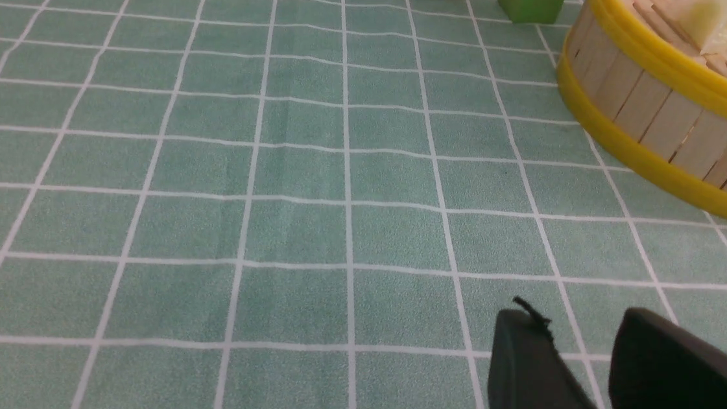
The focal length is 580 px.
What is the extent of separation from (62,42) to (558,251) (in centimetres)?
30.3

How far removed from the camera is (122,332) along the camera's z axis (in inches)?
8.69

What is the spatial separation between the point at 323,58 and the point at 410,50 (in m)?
0.060

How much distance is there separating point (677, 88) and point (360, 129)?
0.526 feet

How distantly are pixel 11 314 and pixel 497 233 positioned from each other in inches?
8.23

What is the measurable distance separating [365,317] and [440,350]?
3.3cm

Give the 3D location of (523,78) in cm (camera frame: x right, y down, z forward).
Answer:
(10.4, -8.2, 38.3)

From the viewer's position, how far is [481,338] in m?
0.241

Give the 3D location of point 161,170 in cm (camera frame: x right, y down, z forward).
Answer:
(-9.8, -1.6, 28.2)

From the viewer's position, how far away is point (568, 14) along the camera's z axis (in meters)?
0.453

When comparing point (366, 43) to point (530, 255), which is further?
point (366, 43)

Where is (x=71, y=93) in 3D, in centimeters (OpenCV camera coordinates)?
(-15.7, -6.0, 31.4)

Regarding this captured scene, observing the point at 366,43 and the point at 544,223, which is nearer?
the point at 544,223

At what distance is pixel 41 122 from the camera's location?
295 mm

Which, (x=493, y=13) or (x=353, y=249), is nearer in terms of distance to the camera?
(x=353, y=249)

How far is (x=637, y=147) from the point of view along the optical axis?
32.4cm

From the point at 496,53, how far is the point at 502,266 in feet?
0.613

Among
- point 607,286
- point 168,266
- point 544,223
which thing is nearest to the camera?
point 168,266

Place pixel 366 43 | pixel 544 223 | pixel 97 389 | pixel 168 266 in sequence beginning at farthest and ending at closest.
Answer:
pixel 366 43
pixel 544 223
pixel 168 266
pixel 97 389

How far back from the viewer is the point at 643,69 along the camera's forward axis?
30.7 cm

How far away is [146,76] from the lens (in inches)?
13.08

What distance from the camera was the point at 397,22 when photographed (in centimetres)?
41.1

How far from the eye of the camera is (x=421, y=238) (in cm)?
27.3
